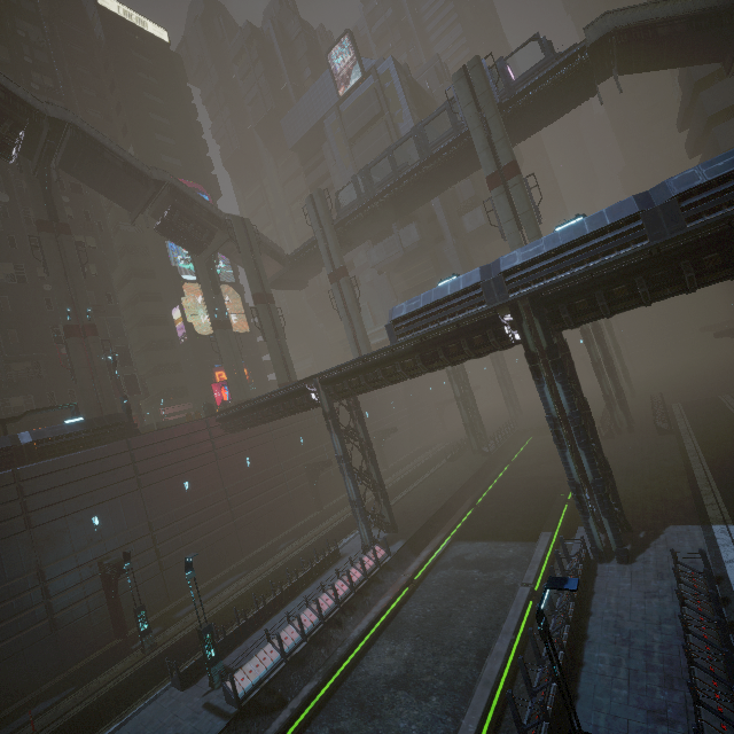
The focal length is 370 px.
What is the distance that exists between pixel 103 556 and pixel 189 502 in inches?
239

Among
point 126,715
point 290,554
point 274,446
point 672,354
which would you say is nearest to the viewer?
point 126,715

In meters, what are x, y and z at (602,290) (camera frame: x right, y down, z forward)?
(9.49, -3.07, 14.77)

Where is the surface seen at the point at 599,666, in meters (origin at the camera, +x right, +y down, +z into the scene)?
(7.11, 9.19, 11.24)

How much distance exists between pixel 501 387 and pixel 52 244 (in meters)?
51.7

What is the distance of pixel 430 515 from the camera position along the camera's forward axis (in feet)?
88.9

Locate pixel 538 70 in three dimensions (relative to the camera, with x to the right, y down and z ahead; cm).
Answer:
(1185, -2050, 2538)

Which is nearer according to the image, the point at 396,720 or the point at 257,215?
the point at 396,720

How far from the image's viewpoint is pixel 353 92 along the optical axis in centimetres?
4828

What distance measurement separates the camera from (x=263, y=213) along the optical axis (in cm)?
7788

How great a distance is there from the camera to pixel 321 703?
1437cm

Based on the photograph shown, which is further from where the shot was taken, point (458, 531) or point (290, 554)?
point (290, 554)

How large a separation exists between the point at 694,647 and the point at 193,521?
95.3 feet

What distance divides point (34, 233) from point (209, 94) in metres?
63.4

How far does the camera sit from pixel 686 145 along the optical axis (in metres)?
37.3

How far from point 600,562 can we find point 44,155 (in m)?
45.6

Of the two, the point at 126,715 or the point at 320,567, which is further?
the point at 320,567

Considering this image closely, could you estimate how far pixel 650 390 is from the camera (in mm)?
44625

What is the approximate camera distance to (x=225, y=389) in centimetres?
4462

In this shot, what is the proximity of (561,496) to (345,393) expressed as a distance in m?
15.9

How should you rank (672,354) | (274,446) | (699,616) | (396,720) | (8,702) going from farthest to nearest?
(672,354)
(274,446)
(8,702)
(396,720)
(699,616)

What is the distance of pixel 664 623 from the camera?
1205cm

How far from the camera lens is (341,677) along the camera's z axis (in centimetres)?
1534
